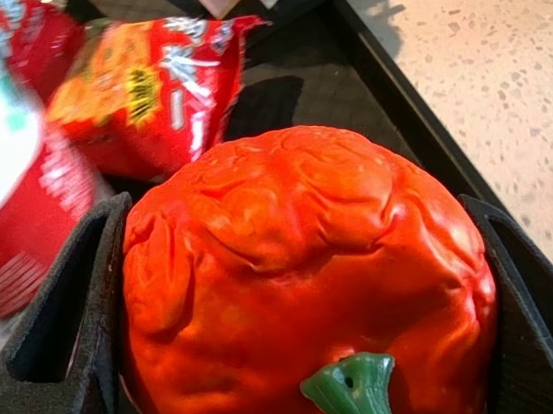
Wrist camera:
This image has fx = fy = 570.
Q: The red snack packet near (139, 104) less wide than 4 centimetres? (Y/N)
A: N
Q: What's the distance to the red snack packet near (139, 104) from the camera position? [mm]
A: 214 millimetres
